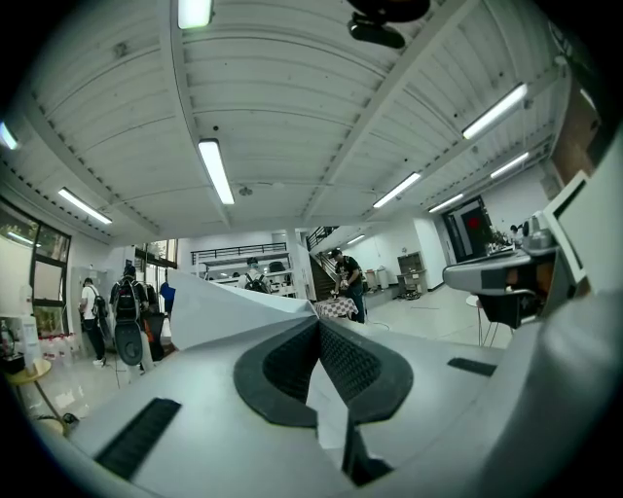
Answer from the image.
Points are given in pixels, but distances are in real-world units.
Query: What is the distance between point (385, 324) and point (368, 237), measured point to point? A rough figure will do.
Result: About 3.9 m.
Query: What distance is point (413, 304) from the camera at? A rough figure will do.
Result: About 3.1 m.
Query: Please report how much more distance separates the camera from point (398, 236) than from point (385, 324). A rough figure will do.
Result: About 2.1 m.
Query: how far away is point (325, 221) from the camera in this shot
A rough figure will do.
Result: About 4.2 m.
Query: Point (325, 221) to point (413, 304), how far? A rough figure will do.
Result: About 3.2 m.
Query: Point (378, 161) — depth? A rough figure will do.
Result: About 2.2 m.
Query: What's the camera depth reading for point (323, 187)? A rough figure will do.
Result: About 2.5 m.
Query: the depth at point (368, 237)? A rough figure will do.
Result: About 5.8 m.
